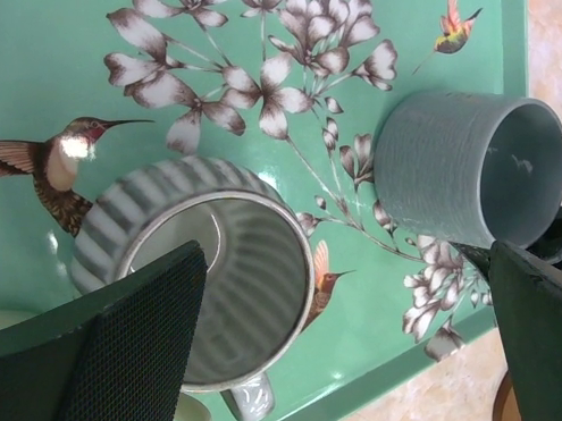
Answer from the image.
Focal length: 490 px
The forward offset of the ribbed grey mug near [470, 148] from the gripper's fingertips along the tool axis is one hundred twelve millimetres.
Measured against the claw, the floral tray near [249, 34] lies left.
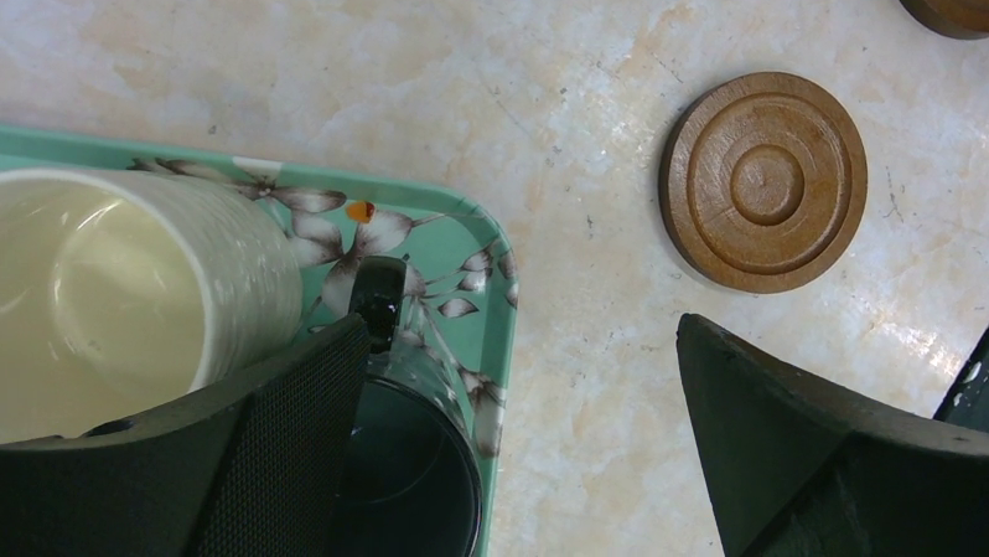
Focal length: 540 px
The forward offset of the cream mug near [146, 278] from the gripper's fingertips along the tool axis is sixty millimetres.
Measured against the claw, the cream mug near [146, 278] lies left.
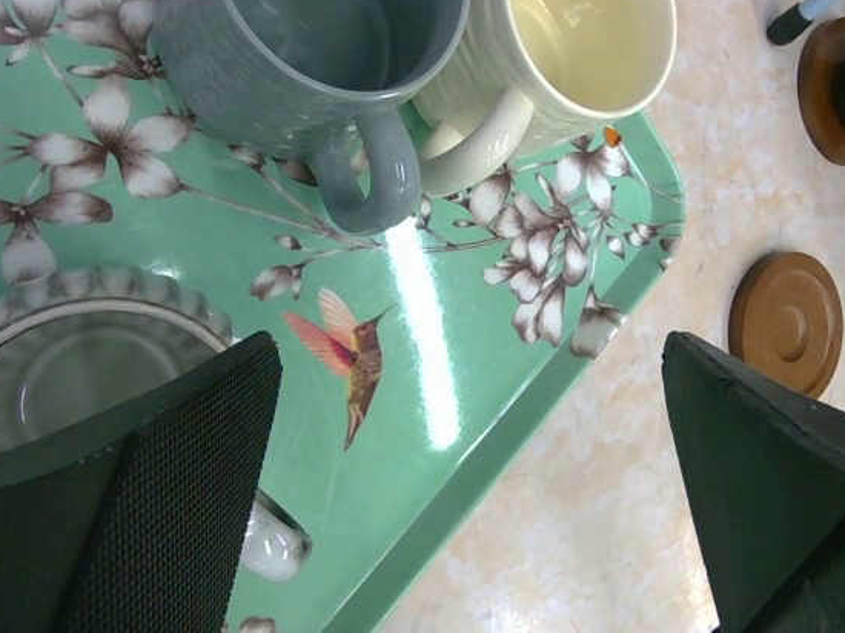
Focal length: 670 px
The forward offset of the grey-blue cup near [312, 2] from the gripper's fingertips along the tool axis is one hundred ninety-one millimetres.
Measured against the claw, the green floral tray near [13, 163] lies left.
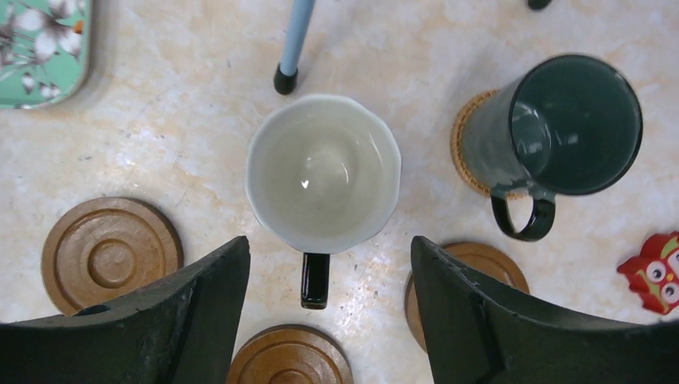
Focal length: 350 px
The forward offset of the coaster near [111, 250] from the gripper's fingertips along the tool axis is sixty-seven millimetres.
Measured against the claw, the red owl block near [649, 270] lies right.
